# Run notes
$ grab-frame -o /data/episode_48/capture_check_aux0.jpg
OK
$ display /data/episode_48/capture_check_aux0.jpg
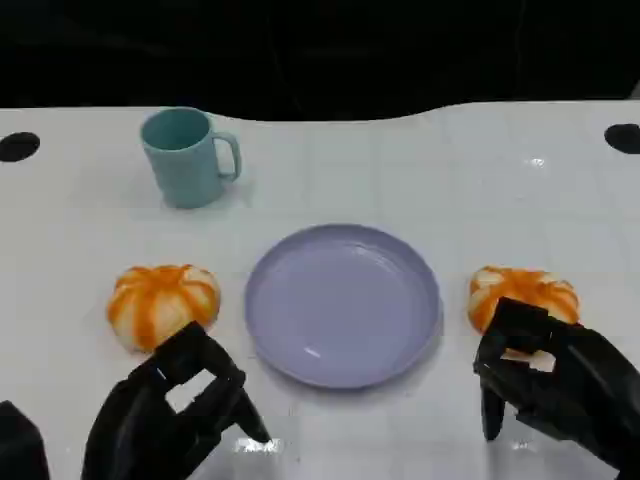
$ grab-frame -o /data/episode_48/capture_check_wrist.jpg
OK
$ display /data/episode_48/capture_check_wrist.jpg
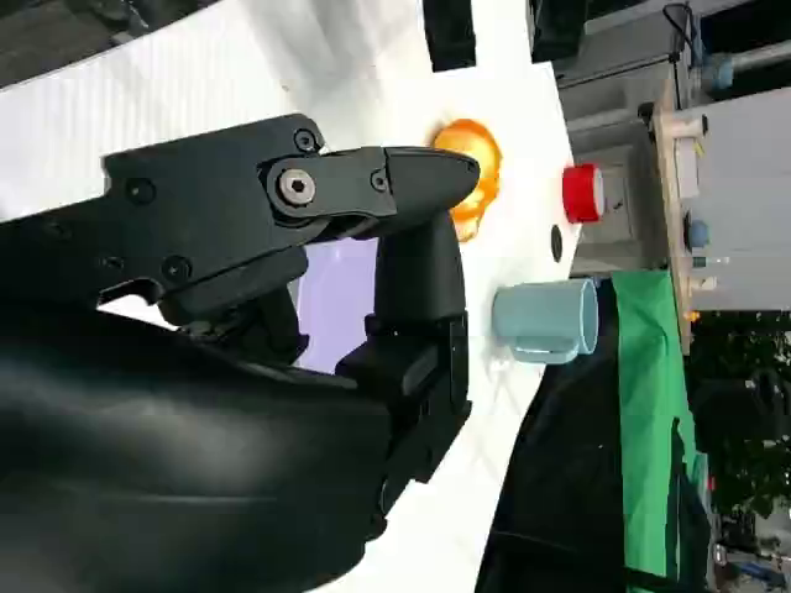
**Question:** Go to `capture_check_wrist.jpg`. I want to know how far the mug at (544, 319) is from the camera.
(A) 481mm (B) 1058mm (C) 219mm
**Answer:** A

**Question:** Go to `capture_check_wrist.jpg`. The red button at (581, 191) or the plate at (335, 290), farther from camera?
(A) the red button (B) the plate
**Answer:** A

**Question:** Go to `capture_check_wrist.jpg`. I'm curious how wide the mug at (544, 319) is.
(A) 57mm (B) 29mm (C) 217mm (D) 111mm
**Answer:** D

